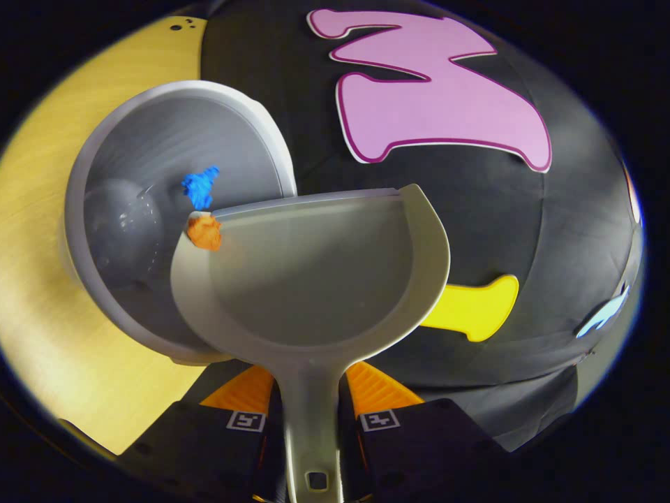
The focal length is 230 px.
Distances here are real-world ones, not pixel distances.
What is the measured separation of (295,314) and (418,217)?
12.0 cm

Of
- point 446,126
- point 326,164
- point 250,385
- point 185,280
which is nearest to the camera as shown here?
point 250,385

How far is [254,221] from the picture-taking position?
165 mm

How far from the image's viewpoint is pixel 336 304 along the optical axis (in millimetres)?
143

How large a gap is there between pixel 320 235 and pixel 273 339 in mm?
88

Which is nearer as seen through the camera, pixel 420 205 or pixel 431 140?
pixel 420 205

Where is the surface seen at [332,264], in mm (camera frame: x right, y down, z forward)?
(-2, 10, 154)

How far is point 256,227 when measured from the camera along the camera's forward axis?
163 mm

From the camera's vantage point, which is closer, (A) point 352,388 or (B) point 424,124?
(A) point 352,388

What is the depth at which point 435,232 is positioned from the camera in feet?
0.472

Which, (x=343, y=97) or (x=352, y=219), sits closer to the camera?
(x=352, y=219)

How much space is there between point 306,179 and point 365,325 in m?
0.314

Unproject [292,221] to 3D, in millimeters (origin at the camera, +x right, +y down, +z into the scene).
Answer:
(-32, -25, 164)

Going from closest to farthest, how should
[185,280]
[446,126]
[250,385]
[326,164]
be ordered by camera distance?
[250,385] → [185,280] → [446,126] → [326,164]

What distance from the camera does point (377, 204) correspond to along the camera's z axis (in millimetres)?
171

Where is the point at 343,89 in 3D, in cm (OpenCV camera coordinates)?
(2.3, -27.9, 25.5)

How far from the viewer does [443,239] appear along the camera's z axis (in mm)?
135

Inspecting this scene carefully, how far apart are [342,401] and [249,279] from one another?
0.111 metres

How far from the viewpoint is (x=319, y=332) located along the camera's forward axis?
0.134 meters

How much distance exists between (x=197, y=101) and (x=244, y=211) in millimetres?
128

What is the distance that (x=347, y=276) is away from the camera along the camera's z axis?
151mm

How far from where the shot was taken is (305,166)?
1.181 ft

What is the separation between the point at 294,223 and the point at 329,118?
260 mm
